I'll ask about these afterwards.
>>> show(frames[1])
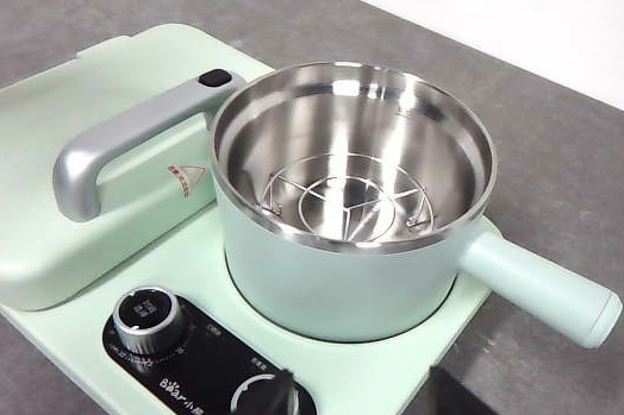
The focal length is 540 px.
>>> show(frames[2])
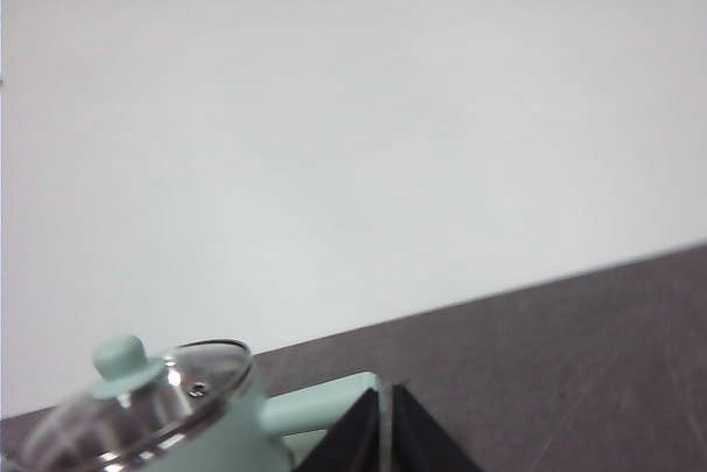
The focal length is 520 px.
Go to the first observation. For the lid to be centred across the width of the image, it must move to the right.
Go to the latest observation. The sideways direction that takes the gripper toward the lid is left.
